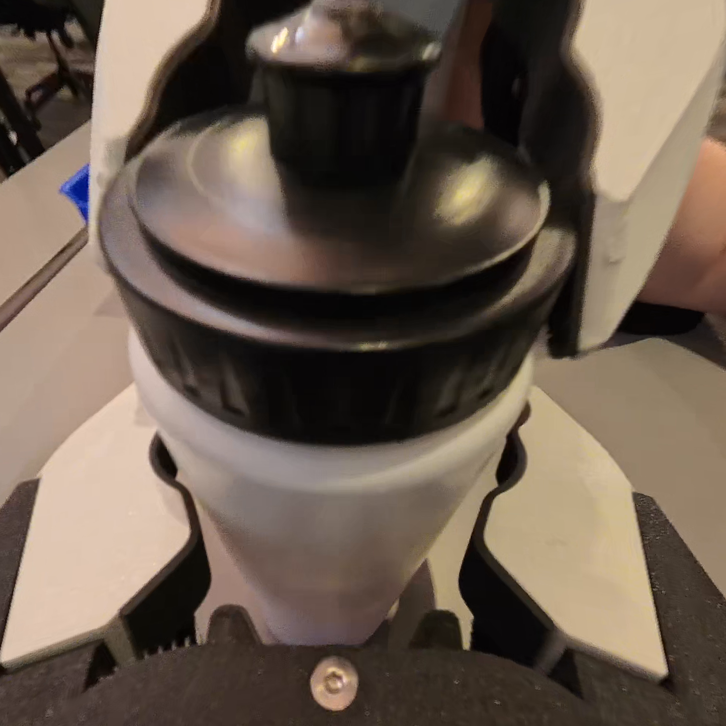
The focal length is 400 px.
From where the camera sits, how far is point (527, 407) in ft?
0.361

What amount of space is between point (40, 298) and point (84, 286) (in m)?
0.037

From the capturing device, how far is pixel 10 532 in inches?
2.57

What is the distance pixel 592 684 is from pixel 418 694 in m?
0.024

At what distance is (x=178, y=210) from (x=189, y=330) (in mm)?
14

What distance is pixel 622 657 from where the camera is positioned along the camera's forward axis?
5.5 cm

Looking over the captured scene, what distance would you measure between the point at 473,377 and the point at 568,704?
0.040 meters

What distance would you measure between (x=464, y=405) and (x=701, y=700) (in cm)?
4.8

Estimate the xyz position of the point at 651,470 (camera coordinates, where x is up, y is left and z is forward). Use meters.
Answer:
(-0.070, -0.181, 0.262)

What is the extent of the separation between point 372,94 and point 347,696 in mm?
69

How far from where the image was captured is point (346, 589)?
0.093 m

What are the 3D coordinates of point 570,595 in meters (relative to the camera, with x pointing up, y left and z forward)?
(-0.037, -0.032, 0.063)

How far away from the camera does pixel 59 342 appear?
0.320 metres

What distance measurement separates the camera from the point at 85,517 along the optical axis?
0.227 feet

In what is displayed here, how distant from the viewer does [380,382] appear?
0.148ft

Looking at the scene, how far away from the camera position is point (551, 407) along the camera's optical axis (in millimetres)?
111

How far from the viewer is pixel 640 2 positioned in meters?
0.068

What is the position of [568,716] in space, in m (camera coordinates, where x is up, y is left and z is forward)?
(-0.041, -0.024, 0.045)
